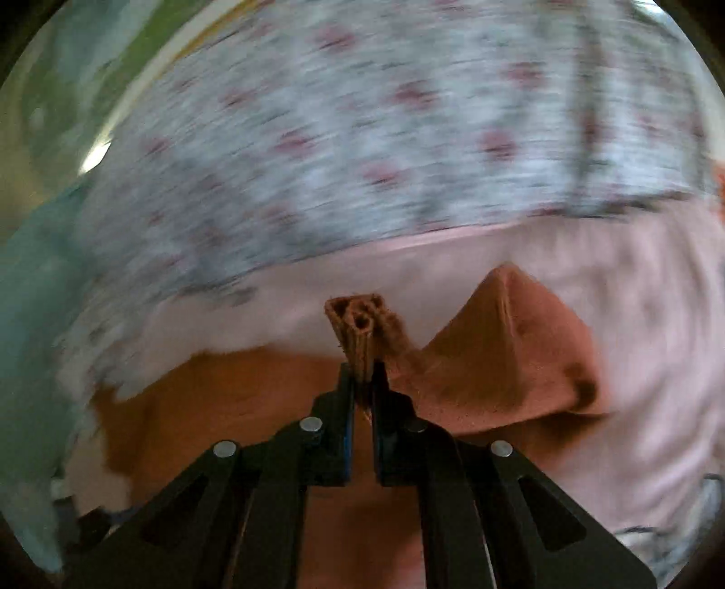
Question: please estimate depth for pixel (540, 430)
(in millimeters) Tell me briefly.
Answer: The camera sees pixel (540, 430) at a depth of 177 millimeters.

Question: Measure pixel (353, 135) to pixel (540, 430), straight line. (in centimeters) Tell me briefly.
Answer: Taking depth into account, pixel (353, 135) and pixel (540, 430) are 34.7 centimeters apart.

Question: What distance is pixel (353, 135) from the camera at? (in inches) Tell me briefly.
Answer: The camera is separated from pixel (353, 135) by 10.9 inches.

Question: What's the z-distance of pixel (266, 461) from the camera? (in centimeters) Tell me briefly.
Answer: Pixel (266, 461) sits 6.3 centimeters from the camera.

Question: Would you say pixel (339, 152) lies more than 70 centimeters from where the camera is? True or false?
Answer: false

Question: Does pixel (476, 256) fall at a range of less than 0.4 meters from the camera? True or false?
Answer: true

